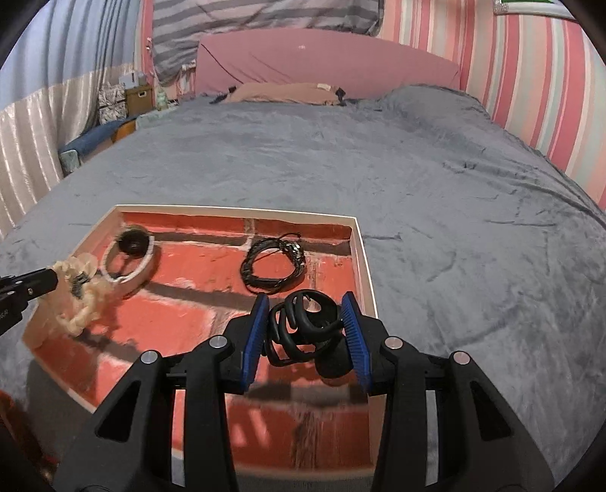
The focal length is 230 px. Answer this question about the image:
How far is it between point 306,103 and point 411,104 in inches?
22.63

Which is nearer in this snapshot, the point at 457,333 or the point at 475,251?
the point at 457,333

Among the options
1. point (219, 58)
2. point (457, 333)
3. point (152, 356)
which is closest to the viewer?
point (152, 356)

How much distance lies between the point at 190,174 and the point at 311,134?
37.0 cm

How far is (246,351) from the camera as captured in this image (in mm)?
73

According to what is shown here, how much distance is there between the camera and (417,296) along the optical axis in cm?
21.7

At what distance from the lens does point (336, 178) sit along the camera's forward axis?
0.406m

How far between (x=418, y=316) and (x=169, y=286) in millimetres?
247

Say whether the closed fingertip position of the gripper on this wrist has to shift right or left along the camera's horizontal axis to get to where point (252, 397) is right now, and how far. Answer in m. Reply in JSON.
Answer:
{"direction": "left", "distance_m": 0.037}

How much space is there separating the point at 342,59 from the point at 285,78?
0.426 m

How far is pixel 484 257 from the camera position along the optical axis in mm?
259

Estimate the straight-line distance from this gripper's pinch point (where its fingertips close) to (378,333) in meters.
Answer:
0.056

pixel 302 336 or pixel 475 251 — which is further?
pixel 475 251

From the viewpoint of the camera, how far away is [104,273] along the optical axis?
164 mm

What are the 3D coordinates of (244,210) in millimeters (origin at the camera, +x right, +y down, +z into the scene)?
(-67, -34, 261)

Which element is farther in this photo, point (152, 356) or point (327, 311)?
point (327, 311)

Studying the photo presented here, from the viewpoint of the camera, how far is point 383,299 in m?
0.215

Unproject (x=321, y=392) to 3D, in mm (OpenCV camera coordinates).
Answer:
(13, 109, 143)

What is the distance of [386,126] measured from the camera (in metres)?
0.835

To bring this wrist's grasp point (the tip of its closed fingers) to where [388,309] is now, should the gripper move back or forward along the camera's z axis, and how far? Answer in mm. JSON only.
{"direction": "forward", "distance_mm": 77}

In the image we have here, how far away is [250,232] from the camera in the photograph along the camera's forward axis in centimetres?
27.1

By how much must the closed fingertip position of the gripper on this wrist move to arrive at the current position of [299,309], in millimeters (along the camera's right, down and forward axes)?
(-3, -4, -21)

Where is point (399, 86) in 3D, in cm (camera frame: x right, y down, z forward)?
(67.1, -108.2, 127.6)

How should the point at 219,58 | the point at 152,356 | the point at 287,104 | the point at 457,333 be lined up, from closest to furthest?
the point at 152,356 → the point at 457,333 → the point at 287,104 → the point at 219,58

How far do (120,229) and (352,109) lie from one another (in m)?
1.178

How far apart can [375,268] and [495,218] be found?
29.7cm

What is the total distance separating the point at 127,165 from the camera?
17.66 inches
